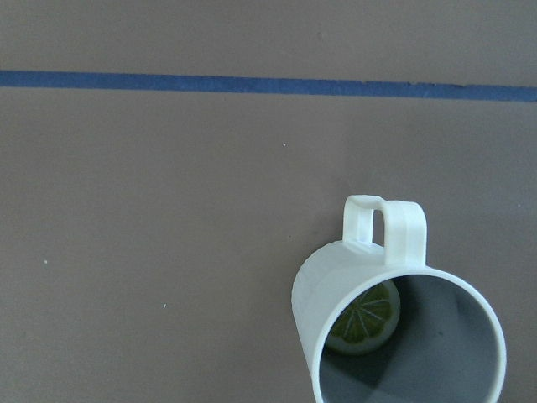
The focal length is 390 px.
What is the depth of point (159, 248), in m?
0.248
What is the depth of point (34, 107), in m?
0.238
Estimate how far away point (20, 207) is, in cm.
24.1
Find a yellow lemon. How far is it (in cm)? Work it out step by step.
Location: (362, 317)
Edge pixels: (337, 352), (399, 294)
Size in pixels = √((399 − 337)² + (352 − 294)²) = 85 px
True size ≈ 5.2 cm
Distance from the camera = focal length × true size / size in pixels = 390 × 5.2 / 85 = 23.9 cm
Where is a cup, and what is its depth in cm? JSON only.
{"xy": [419, 337], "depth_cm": 22.7}
